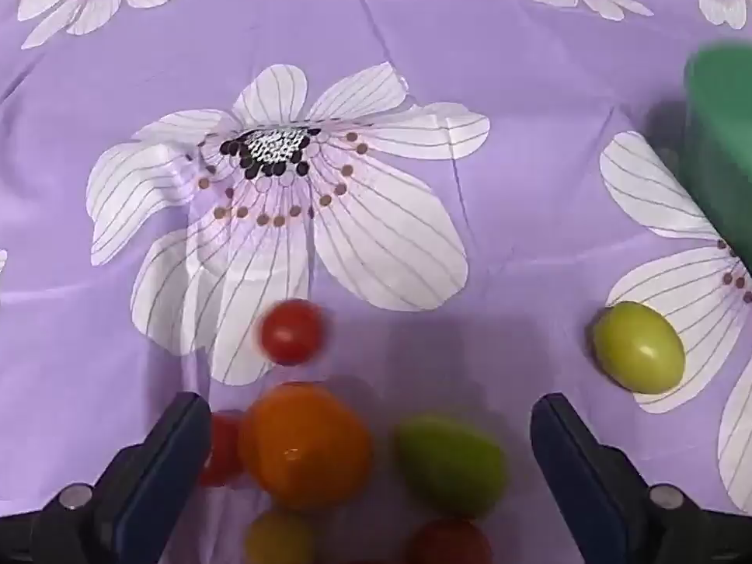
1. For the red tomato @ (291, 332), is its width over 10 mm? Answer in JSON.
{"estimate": true}
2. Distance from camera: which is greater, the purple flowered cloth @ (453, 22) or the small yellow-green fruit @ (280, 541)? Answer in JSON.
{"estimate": "purple flowered cloth"}
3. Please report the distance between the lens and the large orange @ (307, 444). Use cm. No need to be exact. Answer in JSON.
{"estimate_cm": 14}
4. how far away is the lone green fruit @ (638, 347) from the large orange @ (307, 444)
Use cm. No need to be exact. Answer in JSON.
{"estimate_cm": 14}
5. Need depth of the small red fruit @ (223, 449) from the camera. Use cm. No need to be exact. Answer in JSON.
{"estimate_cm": 16}
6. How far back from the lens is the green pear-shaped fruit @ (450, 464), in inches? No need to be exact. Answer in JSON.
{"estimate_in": 6}
